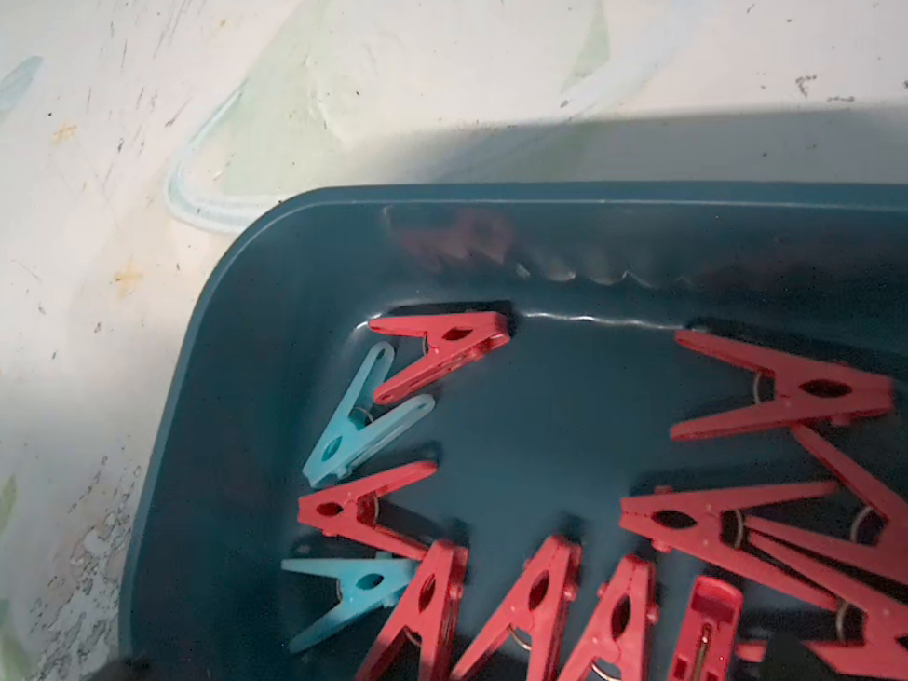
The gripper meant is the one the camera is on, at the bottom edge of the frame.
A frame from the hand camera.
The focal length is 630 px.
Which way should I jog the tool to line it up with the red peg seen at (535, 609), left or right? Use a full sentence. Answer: Measured against the claw, the red peg seen at (535, 609) lies right.
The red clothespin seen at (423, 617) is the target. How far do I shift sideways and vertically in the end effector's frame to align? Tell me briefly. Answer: You'd move 0.007 meters to the left and 0.086 meters down.
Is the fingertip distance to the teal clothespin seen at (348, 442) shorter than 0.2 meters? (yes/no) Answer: yes
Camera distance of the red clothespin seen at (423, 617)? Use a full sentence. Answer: In this image, the depth of the red clothespin seen at (423, 617) is roughly 0.206 meters.
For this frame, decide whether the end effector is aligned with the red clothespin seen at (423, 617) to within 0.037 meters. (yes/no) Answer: no
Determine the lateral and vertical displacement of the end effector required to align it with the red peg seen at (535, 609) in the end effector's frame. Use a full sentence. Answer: The gripper should go 0.027 meters to the right and 0.072 meters down.
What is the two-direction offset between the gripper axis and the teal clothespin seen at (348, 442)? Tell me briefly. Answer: Go 0.036 meters to the left and 0.056 meters down.
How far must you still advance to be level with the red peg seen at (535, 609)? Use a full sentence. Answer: The along-axis distance from the fingertips to the red peg seen at (535, 609) works out to 0.072 meters.
